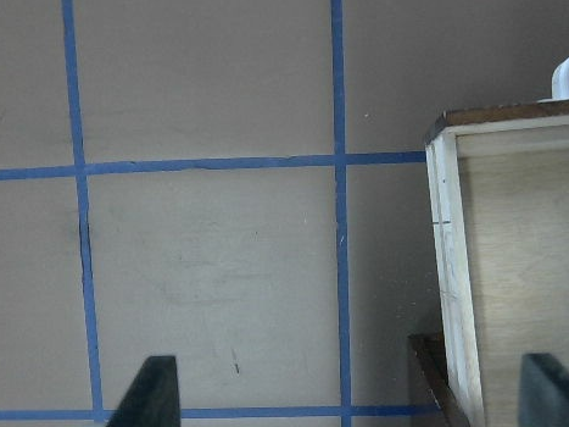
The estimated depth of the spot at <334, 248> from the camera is 51.8 cm.
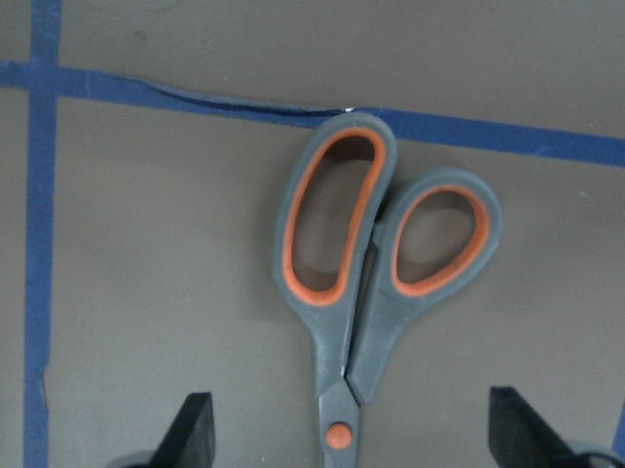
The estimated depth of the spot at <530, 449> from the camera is 11.7 cm.
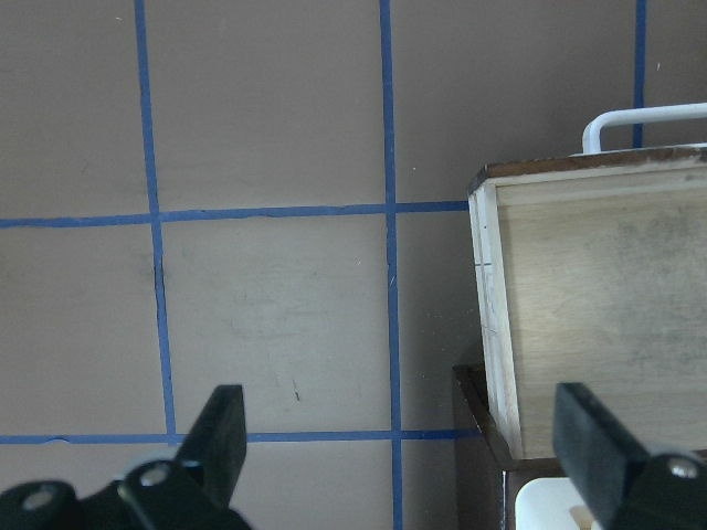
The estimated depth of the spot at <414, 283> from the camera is 51.9 cm.
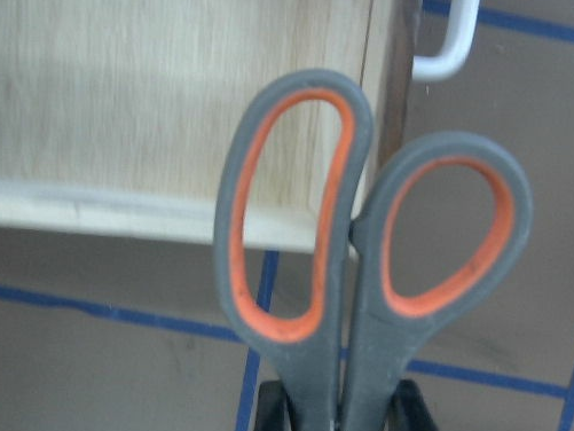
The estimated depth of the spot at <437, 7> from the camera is 34.7 cm.
